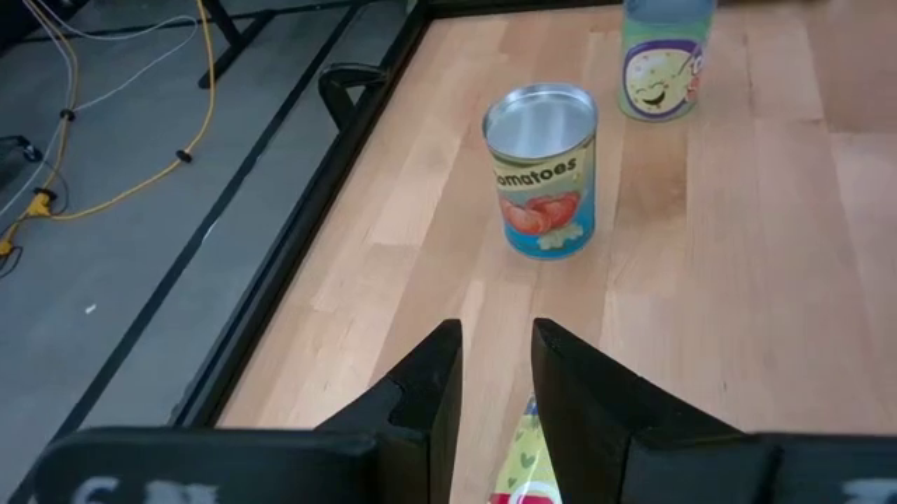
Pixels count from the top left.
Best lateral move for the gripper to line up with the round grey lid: right.
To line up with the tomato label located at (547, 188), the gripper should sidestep right.
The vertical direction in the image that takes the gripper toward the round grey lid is up.
